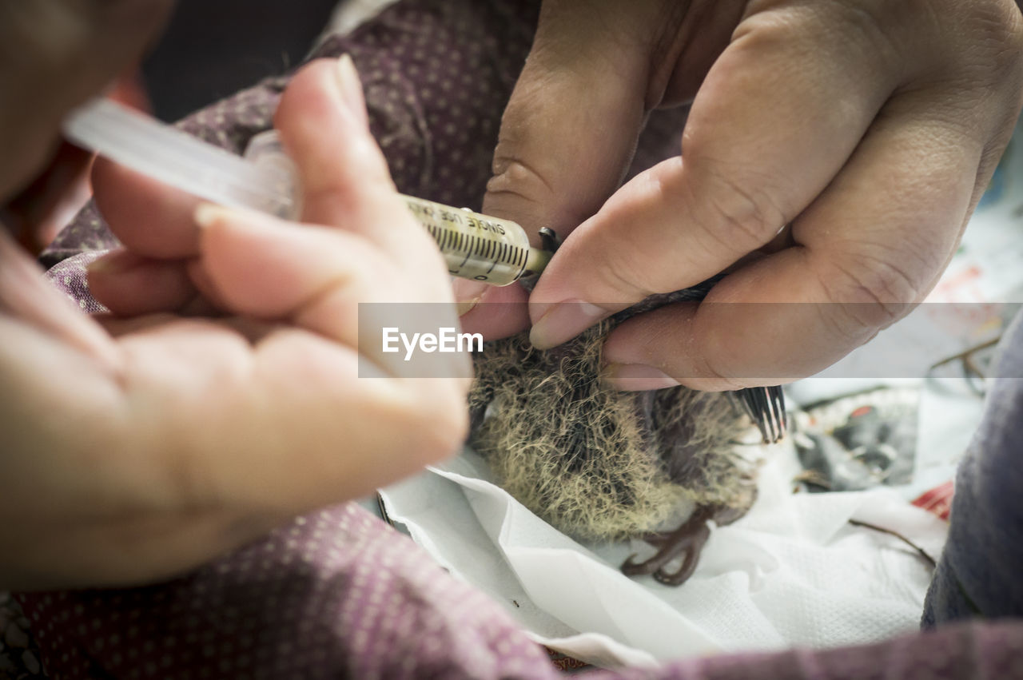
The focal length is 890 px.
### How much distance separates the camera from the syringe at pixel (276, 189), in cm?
15.3 cm.

